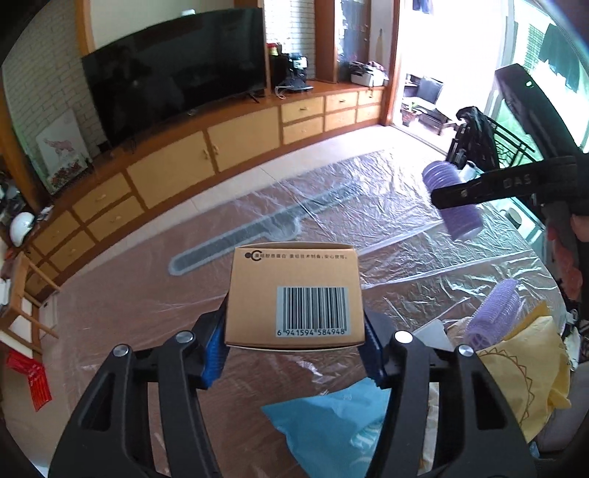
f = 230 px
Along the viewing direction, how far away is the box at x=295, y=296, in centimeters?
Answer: Roughly 8.8 centimeters
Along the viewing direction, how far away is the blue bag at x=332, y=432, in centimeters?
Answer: Roughly 9.6 centimeters
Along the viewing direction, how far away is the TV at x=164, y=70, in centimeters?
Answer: Roughly 94.5 centimeters
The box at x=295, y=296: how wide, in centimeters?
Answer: Roughly 5.5 centimeters
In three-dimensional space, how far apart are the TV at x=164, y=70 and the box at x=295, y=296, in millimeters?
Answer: Roughly 1598 millimeters
